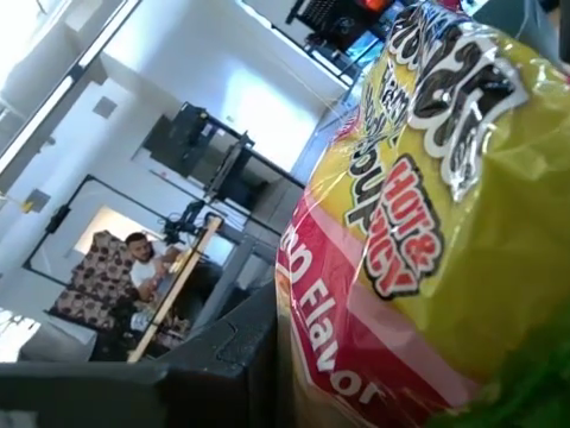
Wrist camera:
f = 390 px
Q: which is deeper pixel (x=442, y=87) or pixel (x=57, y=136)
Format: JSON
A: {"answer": "pixel (x=57, y=136)"}
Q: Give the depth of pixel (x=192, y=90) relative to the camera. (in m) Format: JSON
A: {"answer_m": 4.29}
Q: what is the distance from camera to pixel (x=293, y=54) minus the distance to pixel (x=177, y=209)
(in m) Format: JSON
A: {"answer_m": 0.65}
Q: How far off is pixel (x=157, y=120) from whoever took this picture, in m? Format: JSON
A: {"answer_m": 4.07}
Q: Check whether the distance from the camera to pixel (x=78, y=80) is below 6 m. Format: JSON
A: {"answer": true}
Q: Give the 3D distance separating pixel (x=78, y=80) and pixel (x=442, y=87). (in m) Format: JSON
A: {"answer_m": 4.43}
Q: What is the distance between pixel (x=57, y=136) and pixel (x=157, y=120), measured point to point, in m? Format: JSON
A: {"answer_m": 0.91}
